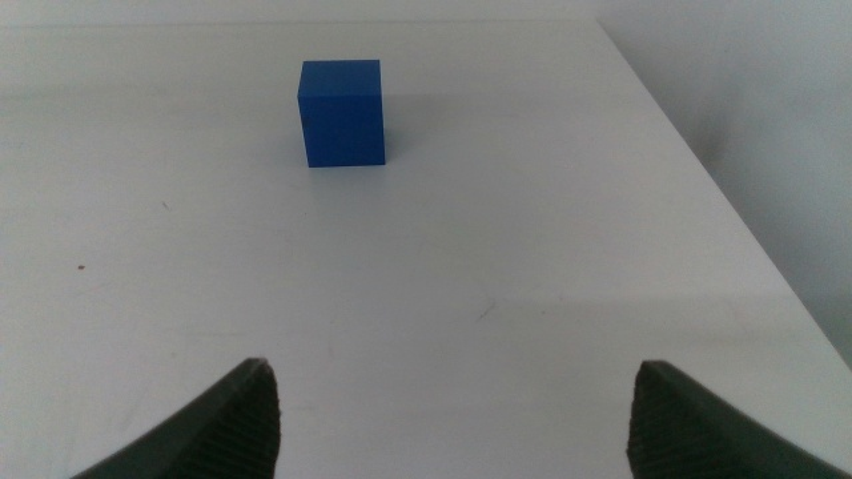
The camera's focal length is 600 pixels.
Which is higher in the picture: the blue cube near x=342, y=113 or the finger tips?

In the picture, the blue cube near x=342, y=113 appears higher than the finger tips.

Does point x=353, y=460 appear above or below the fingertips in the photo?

Point x=353, y=460 appears below the fingertips in the photo.

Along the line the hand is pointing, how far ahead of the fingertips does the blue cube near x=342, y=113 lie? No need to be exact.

Looks like 27 cm.

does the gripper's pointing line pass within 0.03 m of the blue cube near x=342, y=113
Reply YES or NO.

NO

